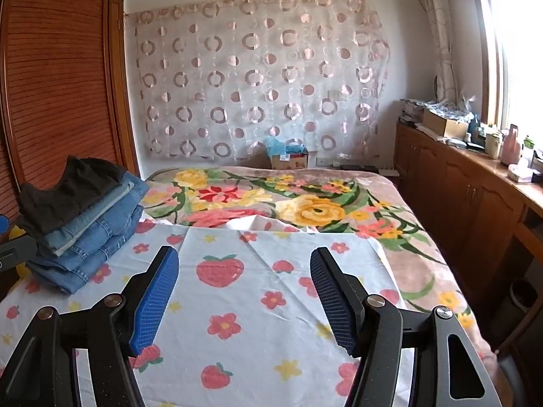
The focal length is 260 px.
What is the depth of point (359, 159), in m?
2.03
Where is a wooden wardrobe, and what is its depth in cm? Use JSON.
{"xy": [51, 66], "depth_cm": 75.6}
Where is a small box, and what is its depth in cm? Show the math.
Pixel: (281, 162)
Endpoints: (271, 162), (307, 160)
Apparent span = sqrt((307 - 271)**2 + (162 - 160)**2) = 36 px
Physical span ~ 28.2 cm
Depth = focal length * physical span / apparent span = 260 * 28.2 / 36 = 203.7 cm
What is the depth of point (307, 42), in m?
1.74
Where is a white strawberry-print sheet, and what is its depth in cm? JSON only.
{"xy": [245, 354], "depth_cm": 25.3}
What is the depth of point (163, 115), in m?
2.18
